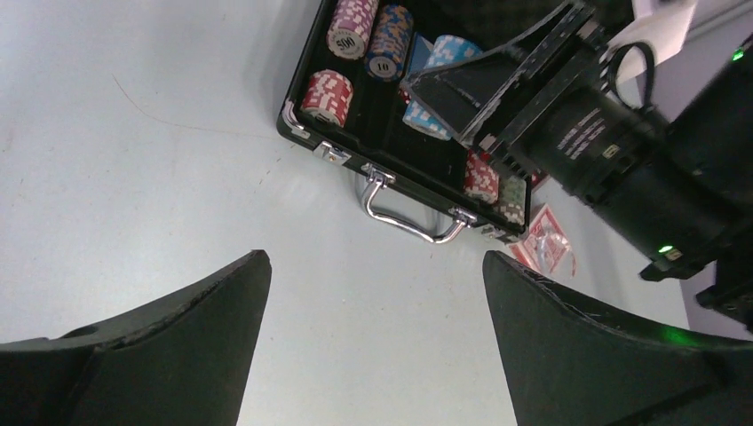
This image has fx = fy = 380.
Depth reading at the handle at (380, 179)? 34.2 centimeters
Looking at the image, how far left or right of the fingertips is the handle at (380, 179)? 0.4 centimeters to the right
